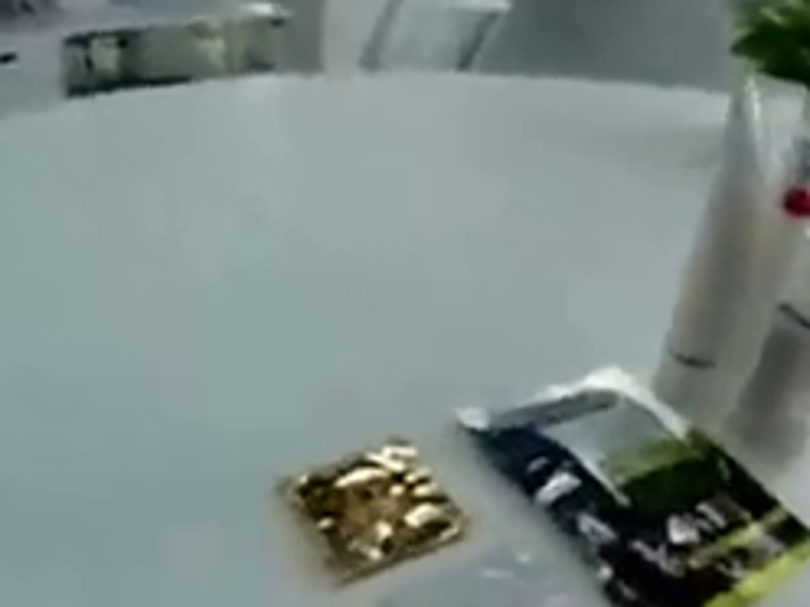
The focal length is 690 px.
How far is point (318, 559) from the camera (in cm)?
27.2
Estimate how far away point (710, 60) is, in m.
2.461
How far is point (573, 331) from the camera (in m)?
0.438
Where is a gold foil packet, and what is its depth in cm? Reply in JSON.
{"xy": [377, 510], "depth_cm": 29.7}
